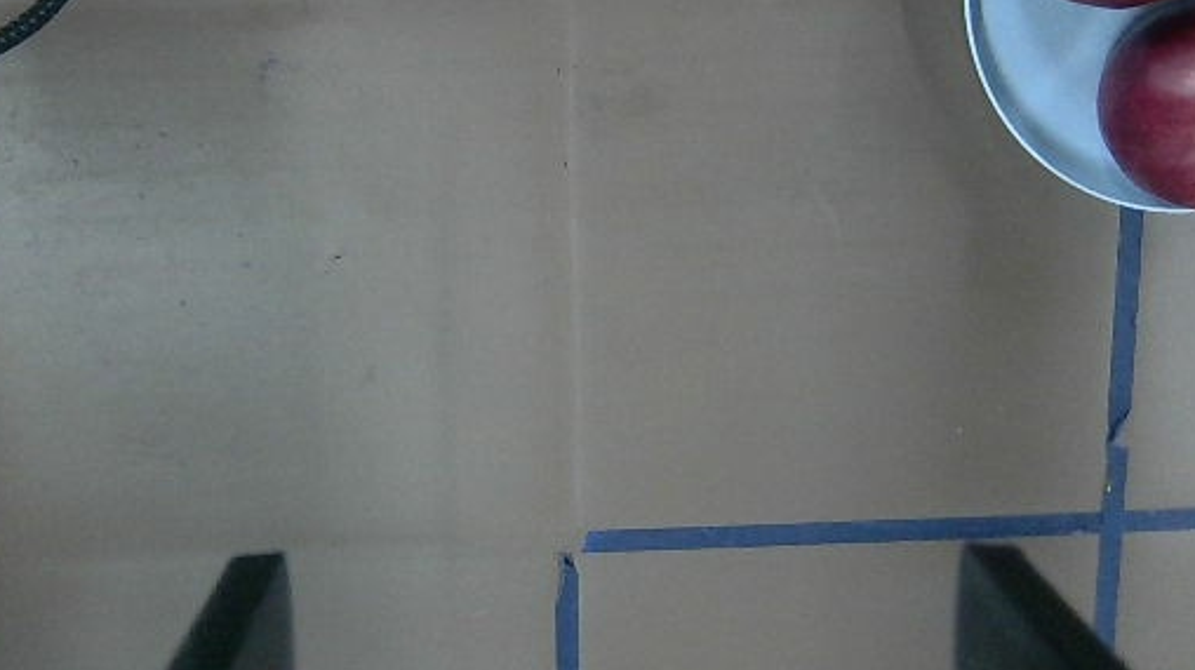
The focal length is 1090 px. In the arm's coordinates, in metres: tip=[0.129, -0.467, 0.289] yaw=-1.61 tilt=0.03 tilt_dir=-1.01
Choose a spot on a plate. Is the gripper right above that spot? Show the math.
Plate: pixel (1040, 45)
Where the gripper would land: (554, 261)
Gap right in the image ≈ 0.198 m
Gap up in the image ≈ 0.085 m
Image right, in the arm's axes = (cos(yaw), sin(yaw)) = (cos(-1.61), sin(-1.61)) = (-0.039, -0.999)
Image up, in the arm's axes = (-sin(yaw), cos(yaw)) = (0.999, -0.039)
Move = gap right × image right + gap up × image up = 0.198 × (-0.039, -0.999) + 0.085 × (0.999, -0.039) = (0.077, -0.201) m
Target = tip + move = (0.129, -0.467) + (0.077, -0.201) = (0.206, -0.668) m
Length of the move = √(0.077² + (-0.201)²) = 0.215 m
Lined up (within 0.02 m)? 0.215 ≥ 0.02, so no
